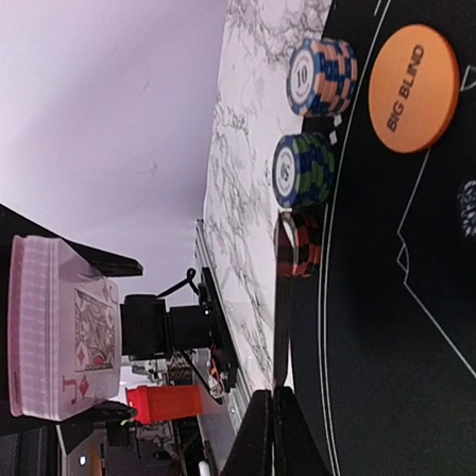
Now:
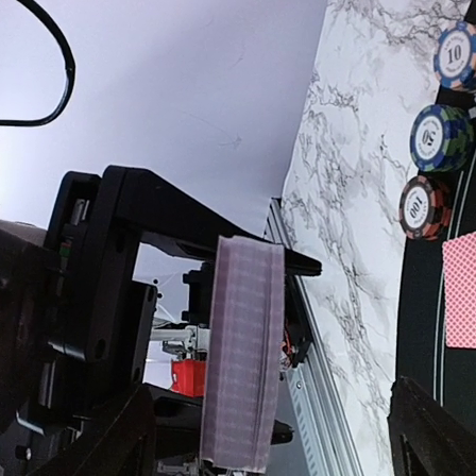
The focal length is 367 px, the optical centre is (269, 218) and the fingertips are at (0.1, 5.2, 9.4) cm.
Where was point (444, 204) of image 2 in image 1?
[310, 241]
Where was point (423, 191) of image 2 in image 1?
[289, 228]
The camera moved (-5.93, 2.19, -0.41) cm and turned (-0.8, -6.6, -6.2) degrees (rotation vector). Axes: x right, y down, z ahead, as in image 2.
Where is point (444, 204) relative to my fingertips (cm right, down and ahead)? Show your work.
Same point in image 1: (310, 241)
Lens distortion: too large to triangulate
Estimated depth: about 20.0 cm
Right of the camera: about 10.3 cm
Down from the camera: about -0.8 cm
From the fingertips = (right, down, depth) - fingertips = (10.3, -0.8, 20.0) - (0.1, 5.2, 9.4) = (10.2, -6.0, 10.6) cm
Between the fingers? no
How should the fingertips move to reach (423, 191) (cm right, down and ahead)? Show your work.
Same point in image 1: (289, 228)
Lens distortion: too large to triangulate
Estimated depth: about 21.1 cm
Right of the camera: about 9.4 cm
Down from the camera: about -1.6 cm
From the fingertips = (right, down, depth) - fingertips = (9.4, -1.6, 21.1) - (0.1, 5.2, 9.4) = (9.3, -6.8, 11.7) cm
Between the fingers? no
